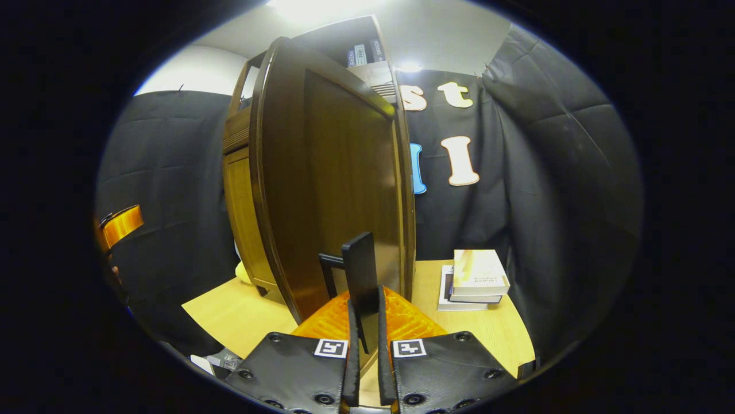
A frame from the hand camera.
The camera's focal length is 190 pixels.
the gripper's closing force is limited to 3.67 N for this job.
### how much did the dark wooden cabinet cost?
the photo doesn't show a price, so i can't tell what it cost.

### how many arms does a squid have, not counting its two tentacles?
a squid has eight arms besides its two longer tentacles.

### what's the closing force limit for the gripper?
it's limited to 3.67 N.

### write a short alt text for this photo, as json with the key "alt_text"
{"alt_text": "fisheye view from a gripper in front of a dark wooden cabinet, with stacked books and black curtains around it"}

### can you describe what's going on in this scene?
a gripper with orange parts and black-and-white markers is up close to a dark wooden cabinet with a door. there's a stack of books on a light wooden surface to the right, and black fabric covers the walls, with some big letters hung on it.

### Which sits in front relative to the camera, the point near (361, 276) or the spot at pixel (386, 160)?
The point near (361, 276) is closer.

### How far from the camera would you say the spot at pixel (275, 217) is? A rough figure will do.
Roughly 118 millimetres from the viewpoint.

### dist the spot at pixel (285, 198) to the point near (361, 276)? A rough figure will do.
~82 millimetres

